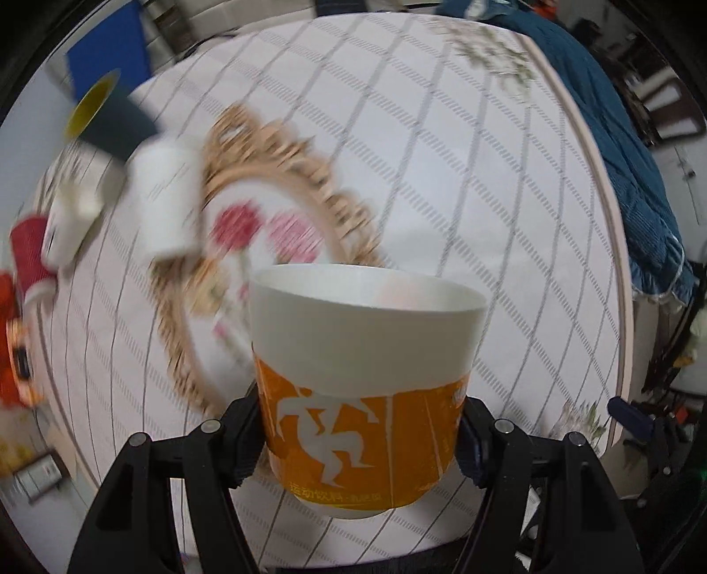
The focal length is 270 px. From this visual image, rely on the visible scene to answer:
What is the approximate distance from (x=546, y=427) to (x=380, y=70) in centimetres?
45.8

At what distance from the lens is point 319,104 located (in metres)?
0.22

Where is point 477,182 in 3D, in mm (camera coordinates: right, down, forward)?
(120, -116, 230)

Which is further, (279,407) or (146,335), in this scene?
(146,335)

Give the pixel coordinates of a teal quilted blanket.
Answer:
(619, 146)

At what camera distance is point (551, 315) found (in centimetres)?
23.5

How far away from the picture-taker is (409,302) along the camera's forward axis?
0.13 m

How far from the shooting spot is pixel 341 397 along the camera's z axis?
6.5cm

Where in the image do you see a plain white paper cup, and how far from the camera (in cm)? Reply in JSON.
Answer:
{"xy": [170, 199], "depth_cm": 20.0}

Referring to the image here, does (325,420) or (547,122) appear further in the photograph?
(547,122)

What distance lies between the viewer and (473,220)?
0.23 metres

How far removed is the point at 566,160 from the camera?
23.3 centimetres

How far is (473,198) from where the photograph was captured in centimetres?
23.0

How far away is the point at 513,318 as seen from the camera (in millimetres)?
233

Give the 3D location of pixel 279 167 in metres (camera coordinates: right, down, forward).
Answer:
(-0.070, -0.123, 0.224)

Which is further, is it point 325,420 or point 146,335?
point 146,335

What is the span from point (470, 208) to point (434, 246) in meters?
0.06

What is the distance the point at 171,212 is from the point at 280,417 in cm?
23.0

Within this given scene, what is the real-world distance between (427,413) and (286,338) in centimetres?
4.4

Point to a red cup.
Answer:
(29, 247)
